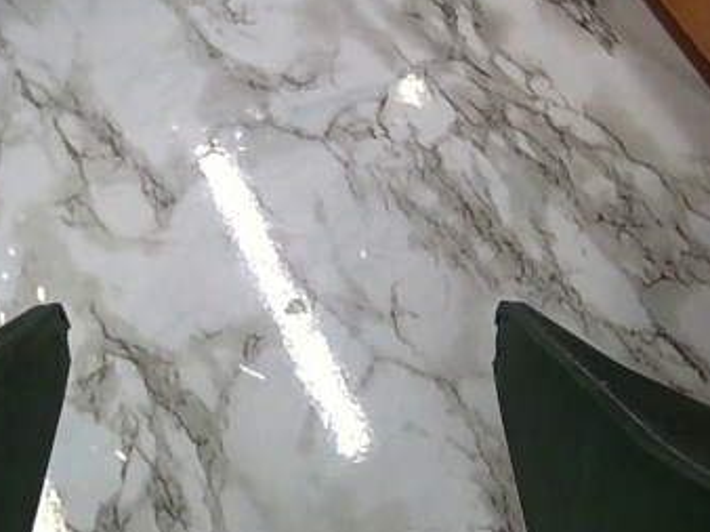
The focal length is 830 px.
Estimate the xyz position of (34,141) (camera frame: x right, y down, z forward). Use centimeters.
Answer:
(-17.1, -6.6, 42.7)

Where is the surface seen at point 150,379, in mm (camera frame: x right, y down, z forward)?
(-95, 52, 380)

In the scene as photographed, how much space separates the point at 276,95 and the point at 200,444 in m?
0.191

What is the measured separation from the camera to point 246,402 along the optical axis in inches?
14.91

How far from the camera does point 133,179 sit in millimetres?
421

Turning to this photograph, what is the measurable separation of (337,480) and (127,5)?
0.293 meters

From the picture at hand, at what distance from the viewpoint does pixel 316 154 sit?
17.04 inches

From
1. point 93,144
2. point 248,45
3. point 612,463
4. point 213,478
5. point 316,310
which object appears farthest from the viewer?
point 248,45

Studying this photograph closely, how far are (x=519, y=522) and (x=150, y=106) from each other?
0.913ft

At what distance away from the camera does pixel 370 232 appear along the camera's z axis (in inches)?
16.39

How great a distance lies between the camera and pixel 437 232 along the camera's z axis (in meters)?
0.418

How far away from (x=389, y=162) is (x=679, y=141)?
157 mm

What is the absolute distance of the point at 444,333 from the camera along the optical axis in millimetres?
397

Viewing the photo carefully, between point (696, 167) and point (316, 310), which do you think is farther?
point (696, 167)

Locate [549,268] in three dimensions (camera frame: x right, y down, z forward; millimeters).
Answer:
(96, 1, 414)

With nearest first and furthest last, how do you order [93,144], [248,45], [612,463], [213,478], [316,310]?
1. [612,463]
2. [213,478]
3. [316,310]
4. [93,144]
5. [248,45]

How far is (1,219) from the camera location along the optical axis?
40.9cm

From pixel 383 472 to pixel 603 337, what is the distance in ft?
0.406

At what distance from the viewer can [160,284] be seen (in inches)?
15.72

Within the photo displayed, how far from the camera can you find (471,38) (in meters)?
0.468

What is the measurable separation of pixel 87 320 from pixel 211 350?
0.062 m

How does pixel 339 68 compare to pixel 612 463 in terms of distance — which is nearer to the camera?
pixel 612 463
